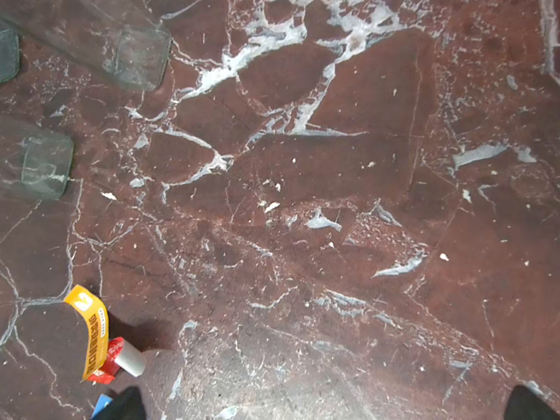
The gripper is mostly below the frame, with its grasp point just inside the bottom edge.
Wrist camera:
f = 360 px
1. left or right for the orange label at column 79, row 299
left
2. What is the remaining forward travel for the fingers to reach the orange label at column 79, row 299, in cm?
16.1 cm
